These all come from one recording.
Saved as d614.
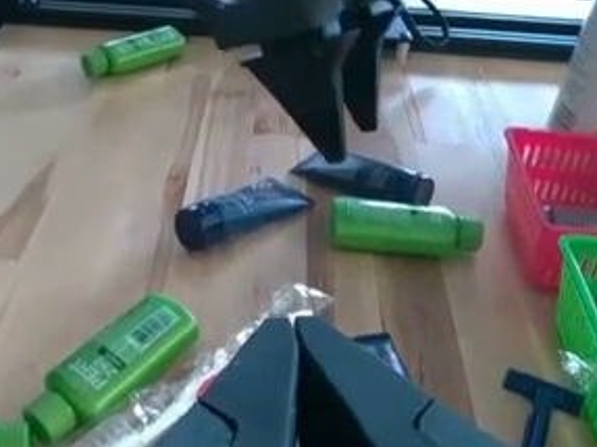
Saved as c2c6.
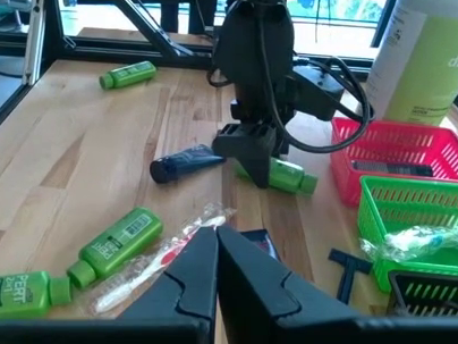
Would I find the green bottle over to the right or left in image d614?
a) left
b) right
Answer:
a) left
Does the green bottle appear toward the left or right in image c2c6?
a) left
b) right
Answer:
a) left
